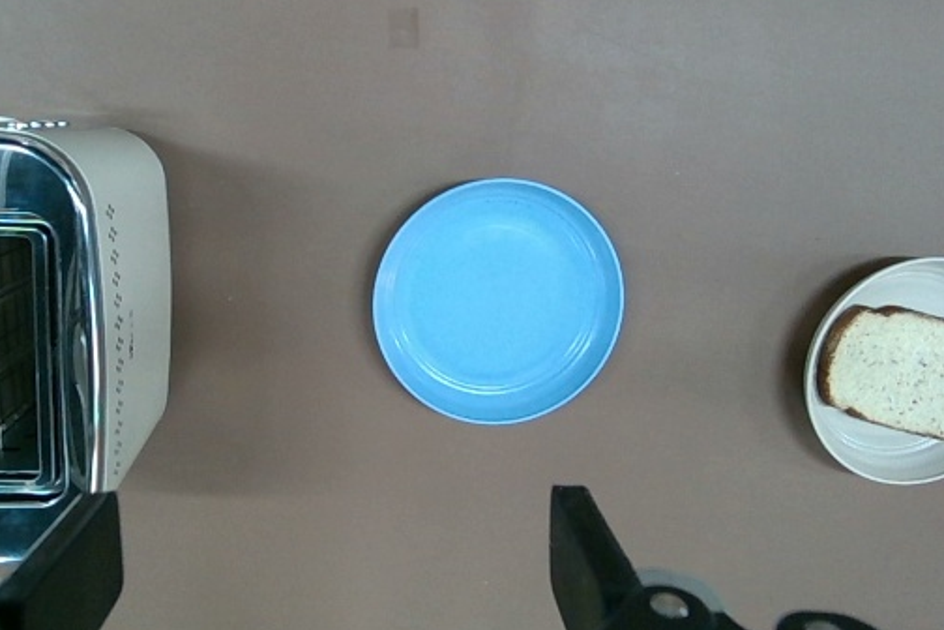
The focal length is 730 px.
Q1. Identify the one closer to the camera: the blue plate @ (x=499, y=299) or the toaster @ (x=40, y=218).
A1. the toaster

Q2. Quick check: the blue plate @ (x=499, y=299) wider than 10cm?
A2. yes

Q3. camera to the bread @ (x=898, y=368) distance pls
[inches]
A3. 23.7in

